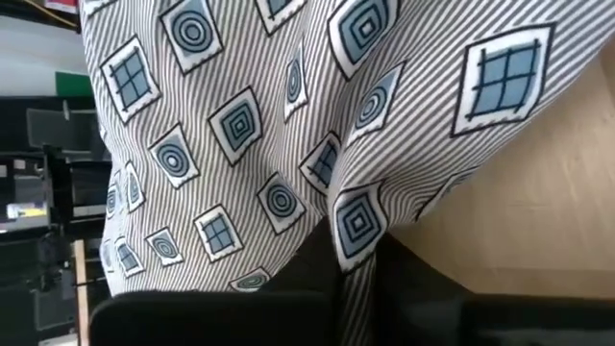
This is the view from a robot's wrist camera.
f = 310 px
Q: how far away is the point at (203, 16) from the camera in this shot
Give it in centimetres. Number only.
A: 10.9
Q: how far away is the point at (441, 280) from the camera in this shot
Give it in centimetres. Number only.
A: 6.4
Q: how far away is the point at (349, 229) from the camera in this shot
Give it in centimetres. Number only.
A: 8.0
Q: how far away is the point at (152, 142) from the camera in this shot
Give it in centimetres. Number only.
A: 12.8
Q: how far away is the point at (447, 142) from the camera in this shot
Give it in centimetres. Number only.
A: 7.3
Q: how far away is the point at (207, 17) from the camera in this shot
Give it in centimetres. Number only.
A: 10.9
